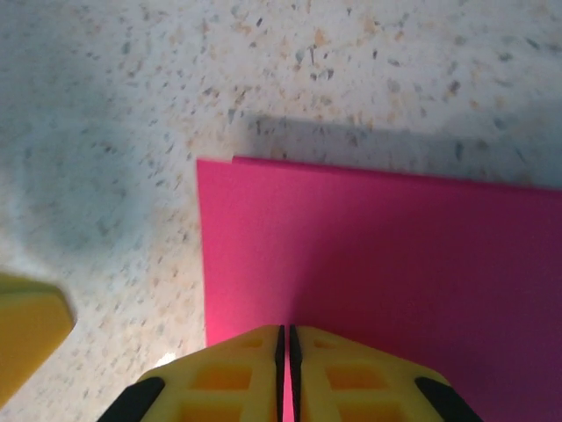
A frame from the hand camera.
<question>Guess how far point [494, 172] is from the lens.</question>
<answer>7.6 centimeters.</answer>
<question>Guess how far point [352, 337] is from the lens.</question>
<answer>8.3 centimeters.</answer>
<question>Guess how far point [71, 367] is from the lens.</question>
<answer>17.7 centimeters.</answer>
